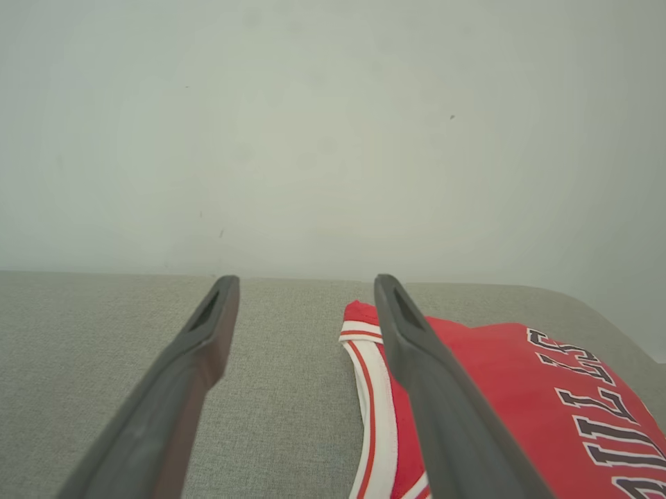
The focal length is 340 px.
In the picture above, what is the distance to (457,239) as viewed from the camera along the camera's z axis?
0.585m

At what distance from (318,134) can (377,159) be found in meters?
0.098

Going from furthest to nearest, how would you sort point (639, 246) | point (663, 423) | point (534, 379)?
point (639, 246), point (663, 423), point (534, 379)

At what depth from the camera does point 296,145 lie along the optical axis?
1.720ft

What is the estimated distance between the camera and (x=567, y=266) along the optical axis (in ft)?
1.976

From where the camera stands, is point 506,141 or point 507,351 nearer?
point 507,351

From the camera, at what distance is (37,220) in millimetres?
582

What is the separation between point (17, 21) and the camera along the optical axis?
1.483 ft

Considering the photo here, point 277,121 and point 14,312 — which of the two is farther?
point 277,121

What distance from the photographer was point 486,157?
529 mm

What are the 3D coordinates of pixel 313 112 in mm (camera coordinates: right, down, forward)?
(-30, -204, 505)

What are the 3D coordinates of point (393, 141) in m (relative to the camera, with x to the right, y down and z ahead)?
(0.090, -0.165, 0.520)

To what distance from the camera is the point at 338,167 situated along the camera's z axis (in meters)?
0.538

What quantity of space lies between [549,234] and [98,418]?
0.648m

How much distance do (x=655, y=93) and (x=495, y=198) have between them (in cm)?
25.9

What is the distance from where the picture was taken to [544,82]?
485 mm

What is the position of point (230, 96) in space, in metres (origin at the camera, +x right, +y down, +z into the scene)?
(-0.152, -0.228, 0.497)

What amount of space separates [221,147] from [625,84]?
596mm

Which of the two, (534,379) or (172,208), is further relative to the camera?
(172,208)

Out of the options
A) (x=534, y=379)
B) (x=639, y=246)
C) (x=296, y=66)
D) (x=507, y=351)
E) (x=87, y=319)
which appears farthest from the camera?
(x=639, y=246)

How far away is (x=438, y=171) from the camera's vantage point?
0.538 m

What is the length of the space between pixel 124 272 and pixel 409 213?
1.749 ft

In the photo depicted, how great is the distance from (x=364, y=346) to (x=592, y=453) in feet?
0.470
